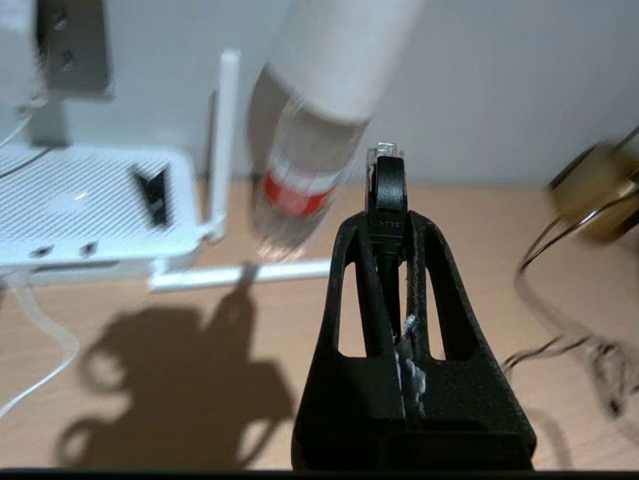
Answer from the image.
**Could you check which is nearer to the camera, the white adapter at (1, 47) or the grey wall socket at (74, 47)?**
The white adapter, it seems.

